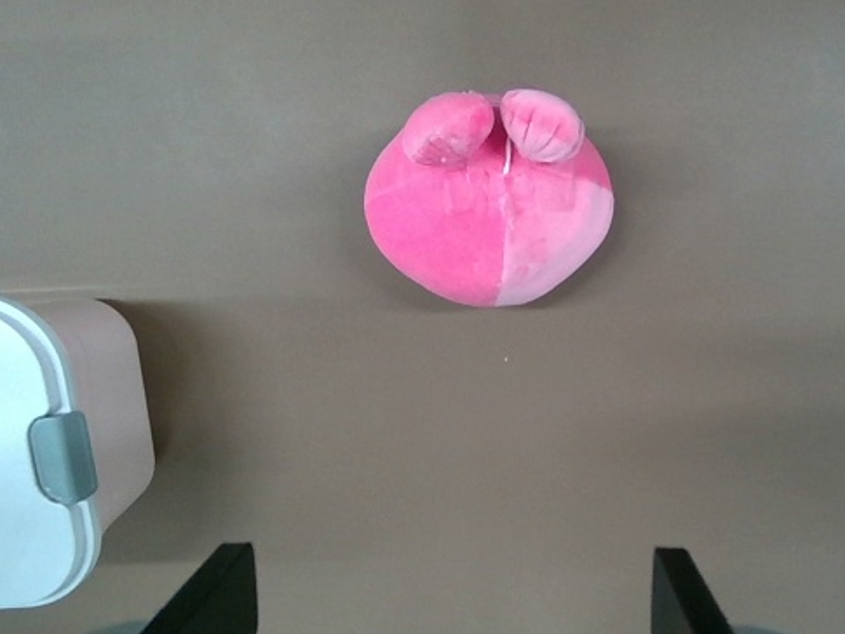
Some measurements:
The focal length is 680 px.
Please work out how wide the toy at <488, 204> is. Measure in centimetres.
18.3 cm

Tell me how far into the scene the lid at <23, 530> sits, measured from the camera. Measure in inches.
18.6 in

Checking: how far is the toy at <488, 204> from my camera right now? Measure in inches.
17.9 in

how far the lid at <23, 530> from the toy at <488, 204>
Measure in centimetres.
40.1 cm

